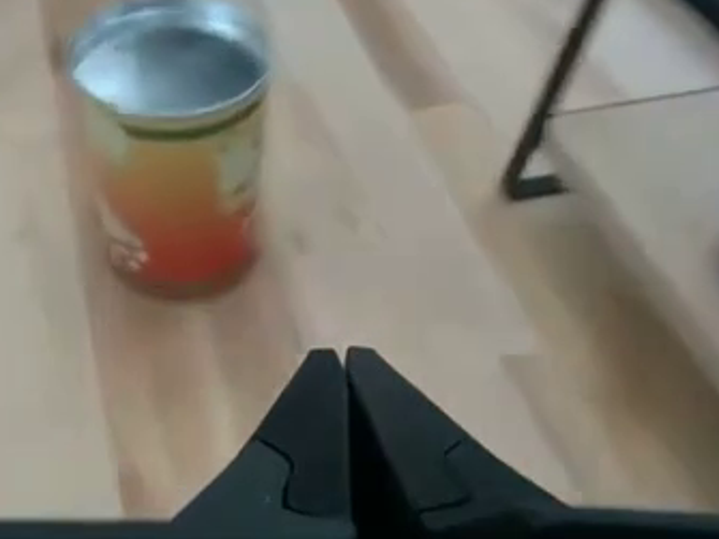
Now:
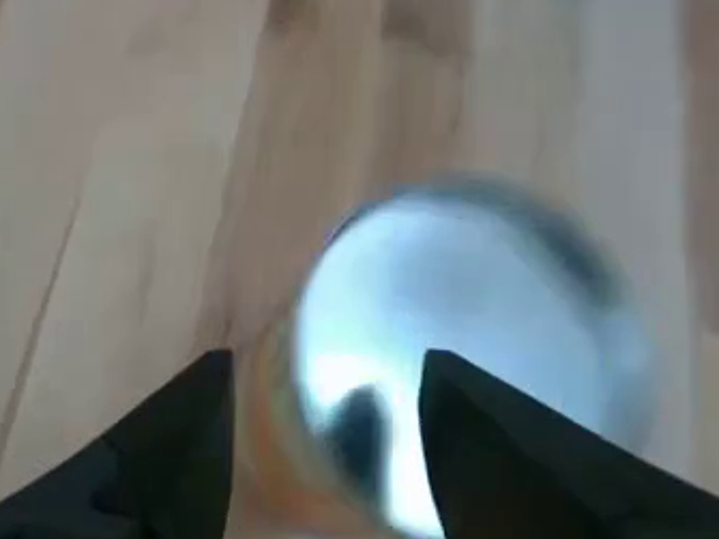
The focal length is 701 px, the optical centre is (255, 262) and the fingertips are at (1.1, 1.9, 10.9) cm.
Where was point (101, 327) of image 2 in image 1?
[11, 250]
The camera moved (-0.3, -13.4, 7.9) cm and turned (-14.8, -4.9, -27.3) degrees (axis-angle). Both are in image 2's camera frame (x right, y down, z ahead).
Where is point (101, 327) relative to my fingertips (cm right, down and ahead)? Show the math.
Same point in image 1: (11, 250)
Lens distortion: small
Without the rotation = (11, 250) rotated by (14.8, 4.9, 27.3) degrees = (139, -29)
Disparity in y = -29 - 327 = -356 px
Pixels from centre = -29 - 262 = -291 px
Depth = (focal length × move down - pixels from centre × move ahead) / disparity = (701 × (-13.4) - (-291) × 7.9) / (-356) = (-9393.4 - (-2298.9)) / (-356) = -7094.5 / (-356) = 19.9 cm
Right of the camera = (x - centre x) × depth / focal length = (101 - 255) × 19.9 / 701 = -4.4 cm
Down from the camera = (y - centre y) × depth / focal length = (327 - 262) × 19.9 / 701 = 1.8 cm
From the fingertips = (right, down, depth) - fingertips = (-4.4, 1.8, 19.9) - (1.1, 1.9, 10.9) = (-5.5, -0.1, 9.0) cm
Between the fingers? no
